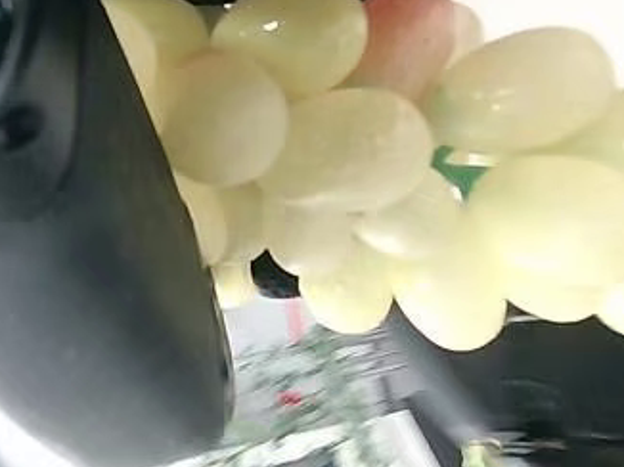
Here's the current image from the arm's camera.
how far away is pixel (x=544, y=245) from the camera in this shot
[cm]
11.9
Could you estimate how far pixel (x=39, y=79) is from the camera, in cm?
5.0
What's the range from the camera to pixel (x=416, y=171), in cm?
10.7
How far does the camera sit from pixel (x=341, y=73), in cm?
9.8
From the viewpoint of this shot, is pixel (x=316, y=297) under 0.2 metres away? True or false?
true
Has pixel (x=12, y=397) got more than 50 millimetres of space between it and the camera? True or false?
true
